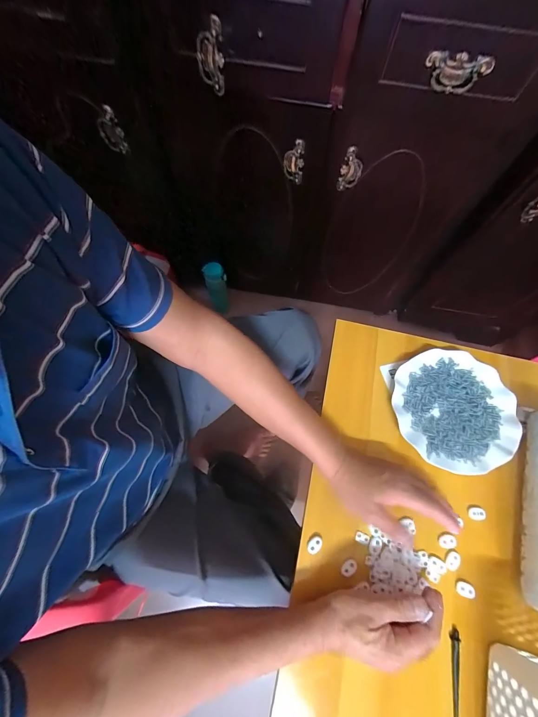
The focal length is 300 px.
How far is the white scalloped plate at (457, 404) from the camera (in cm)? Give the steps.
Edge pixels: (391, 406), (517, 406)
Real span ≈ 19.2 cm
Span in the image = 517 − 391 = 126 px
Depth = focal length × real span / span in the image = 300 × 19.2 / 126 = 45.7 cm
